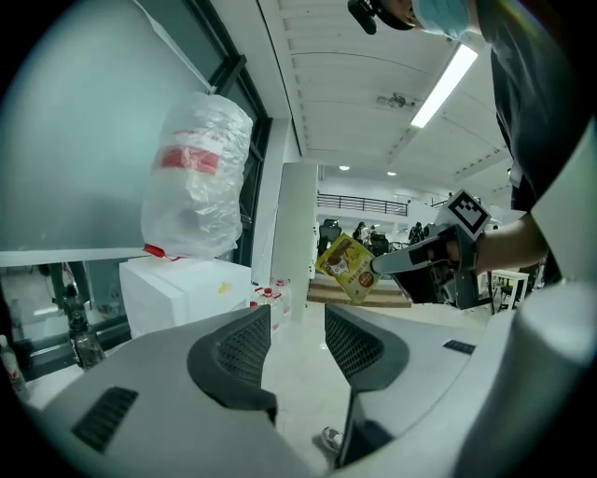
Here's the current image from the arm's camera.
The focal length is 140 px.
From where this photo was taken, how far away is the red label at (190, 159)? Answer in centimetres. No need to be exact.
25cm
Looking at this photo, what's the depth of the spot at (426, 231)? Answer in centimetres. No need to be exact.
20cm
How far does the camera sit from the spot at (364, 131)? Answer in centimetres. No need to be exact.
210cm
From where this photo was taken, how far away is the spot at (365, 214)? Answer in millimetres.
5839mm
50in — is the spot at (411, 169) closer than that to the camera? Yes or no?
No
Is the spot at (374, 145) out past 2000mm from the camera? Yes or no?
Yes
